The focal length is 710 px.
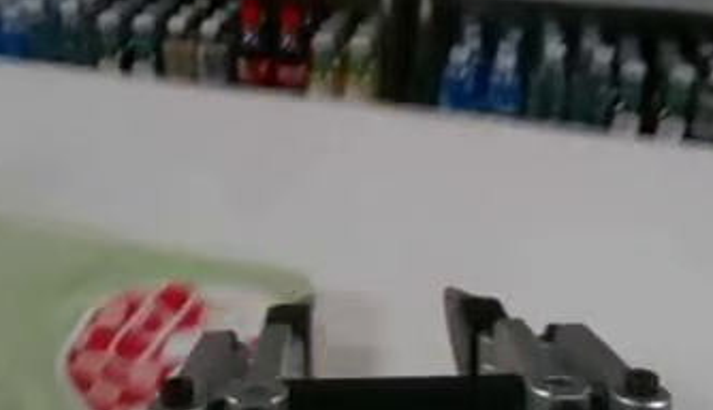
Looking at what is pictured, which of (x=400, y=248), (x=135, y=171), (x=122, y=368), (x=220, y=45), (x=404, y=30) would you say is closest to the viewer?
(x=122, y=368)

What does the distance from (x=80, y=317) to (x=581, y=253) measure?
0.271m

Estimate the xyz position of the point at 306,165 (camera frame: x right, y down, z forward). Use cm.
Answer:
(-3.3, -2.7, 47.6)

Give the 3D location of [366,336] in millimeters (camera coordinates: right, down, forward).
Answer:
(5, 63, 349)

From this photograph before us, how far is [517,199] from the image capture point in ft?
1.475

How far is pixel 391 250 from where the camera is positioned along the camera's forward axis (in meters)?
0.404

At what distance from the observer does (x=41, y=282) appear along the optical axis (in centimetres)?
37.6

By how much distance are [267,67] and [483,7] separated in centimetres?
45.4

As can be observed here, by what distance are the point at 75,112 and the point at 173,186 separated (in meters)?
0.139

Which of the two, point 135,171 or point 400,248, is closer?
point 400,248

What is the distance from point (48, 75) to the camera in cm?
58.9

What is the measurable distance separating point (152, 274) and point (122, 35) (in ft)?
3.718

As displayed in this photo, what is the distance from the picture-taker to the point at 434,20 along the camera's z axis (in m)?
1.167

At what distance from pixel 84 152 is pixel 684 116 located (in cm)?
105.3

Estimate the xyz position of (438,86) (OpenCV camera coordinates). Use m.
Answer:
(0.150, -0.216, 1.275)

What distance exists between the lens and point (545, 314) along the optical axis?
363mm

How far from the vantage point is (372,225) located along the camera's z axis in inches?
16.64

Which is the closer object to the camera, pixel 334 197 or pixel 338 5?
pixel 334 197

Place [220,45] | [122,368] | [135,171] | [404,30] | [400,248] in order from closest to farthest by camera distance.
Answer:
1. [122,368]
2. [400,248]
3. [135,171]
4. [404,30]
5. [220,45]

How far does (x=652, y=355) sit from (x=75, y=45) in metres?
1.326

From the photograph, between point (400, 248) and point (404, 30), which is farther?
point (404, 30)

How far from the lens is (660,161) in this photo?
1.612 ft

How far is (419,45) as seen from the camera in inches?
46.95
